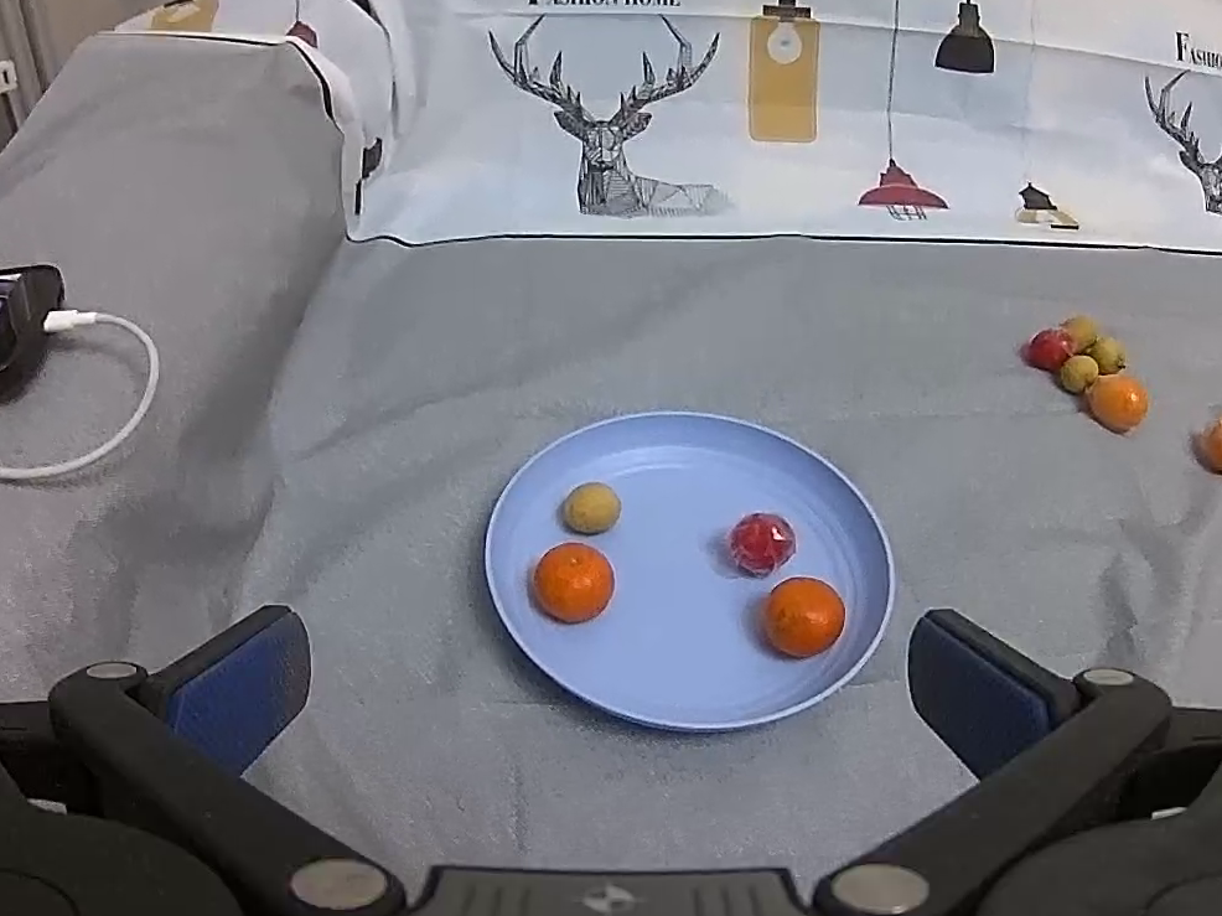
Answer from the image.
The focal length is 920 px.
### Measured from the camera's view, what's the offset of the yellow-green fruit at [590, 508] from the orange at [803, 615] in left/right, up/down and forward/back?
9.8 centimetres left; 4.3 centimetres up; 5.5 centimetres forward

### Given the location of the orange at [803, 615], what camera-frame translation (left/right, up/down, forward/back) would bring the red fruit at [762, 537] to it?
1.4 centimetres right; 3.1 centimetres down; 3.7 centimetres back

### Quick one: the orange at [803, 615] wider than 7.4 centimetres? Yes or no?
no

